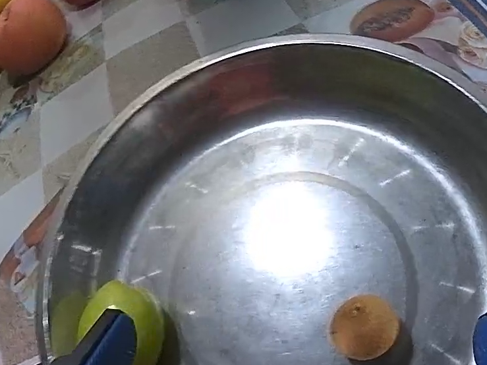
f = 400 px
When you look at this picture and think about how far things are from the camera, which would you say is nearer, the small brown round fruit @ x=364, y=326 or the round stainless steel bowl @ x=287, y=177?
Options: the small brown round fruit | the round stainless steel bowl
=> the small brown round fruit
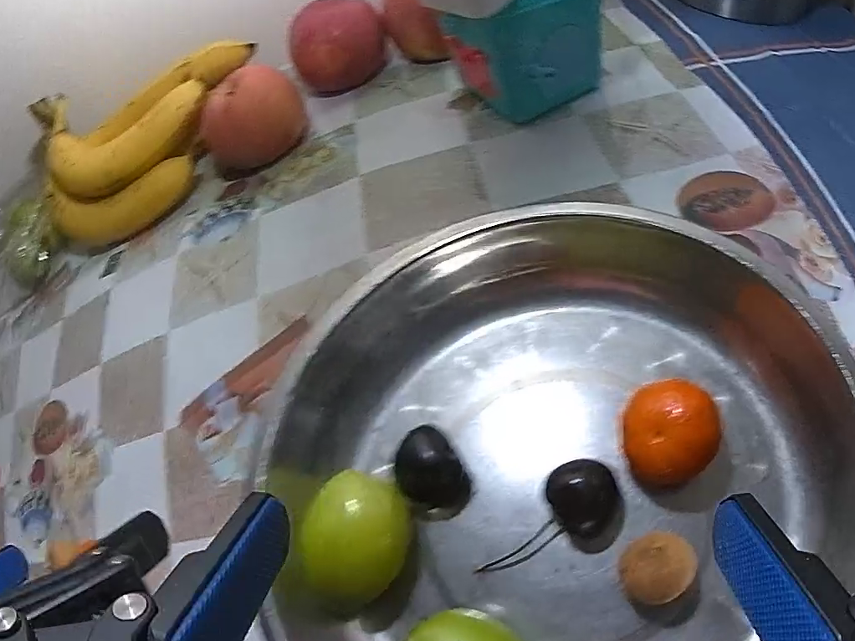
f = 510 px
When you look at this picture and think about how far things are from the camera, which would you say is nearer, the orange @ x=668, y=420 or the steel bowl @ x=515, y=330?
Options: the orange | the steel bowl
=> the orange
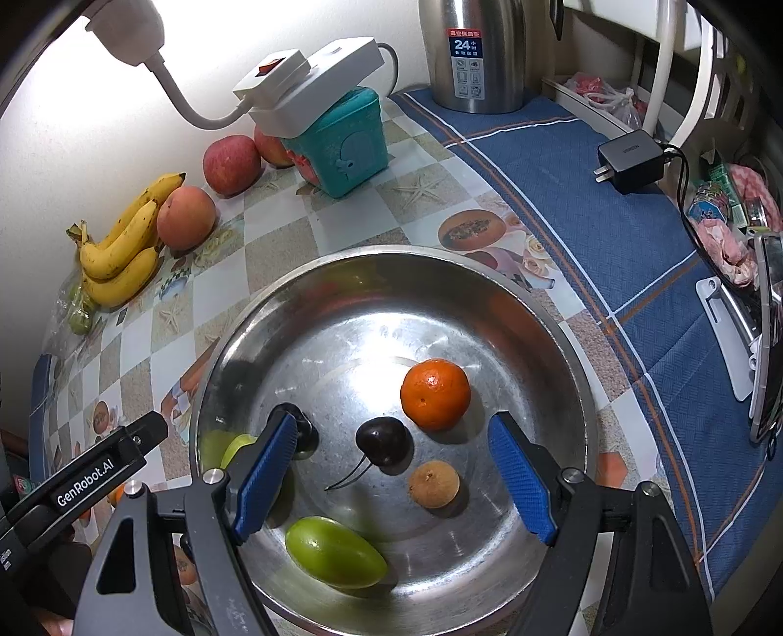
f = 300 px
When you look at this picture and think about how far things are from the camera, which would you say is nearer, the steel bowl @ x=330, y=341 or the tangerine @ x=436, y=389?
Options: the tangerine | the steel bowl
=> the tangerine
